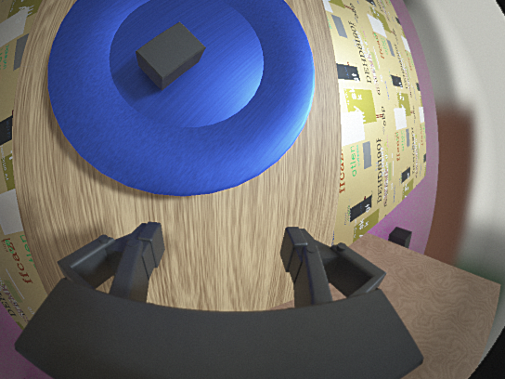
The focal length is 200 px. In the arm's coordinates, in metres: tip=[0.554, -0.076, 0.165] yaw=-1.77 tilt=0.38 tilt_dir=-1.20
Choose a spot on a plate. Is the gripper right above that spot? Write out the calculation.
Plate: at (206, 103)
Spot straight below the gripper: (197, 204)
Gap right in the picture ≈ 0.004 m
Gap up in the picture ≈ 0.079 m
Picture right, in the arm's axes = (cos(yaw), sin(yaw)) = (cos(-1.77), sin(-1.77)) = (-0.198, -0.980)
Picture up, in the arm's axes = (-sin(yaw), cos(yaw)) = (0.980, -0.198)
Move = gap right × picture right + gap up × picture up = 0.004 × (-0.198, -0.980) + 0.079 × (0.980, -0.198) = (0.077, -0.020) m
Goal = tip + move = (0.554, -0.076) + (0.077, -0.020) = (0.631, -0.096) m
Length of the move = √(0.077² + (-0.020)²) = 0.080 m
Lined up (within 0.02 m)? 0.080 ≥ 0.02, so no
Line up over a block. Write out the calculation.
Block: at (169, 55)
Spot straight below the gripper: (197, 204)
Gap right in the picture ≈ -0.028 m
Gap up in the picture ≈ 0.104 m
Picture right, in the arm's axes = (cos(yaw), sin(yaw)) = (cos(-1.77), sin(-1.77)) = (-0.198, -0.980)
Picture up, in the arm's axes = (-sin(yaw), cos(yaw)) = (0.980, -0.198)
Move = gap right × picture right + gap up × picture up = -0.028 × (-0.198, -0.980) + 0.104 × (0.980, -0.198) = (0.107, 0.007) m
Goal = tip + move = (0.554, -0.076) + (0.107, 0.007) = (0.661, -0.069) m
Length of the move = √(0.107² + 0.007²) = 0.107 m
Lined up before the move (within 0.02 m)? 0.107 ≥ 0.02, so no
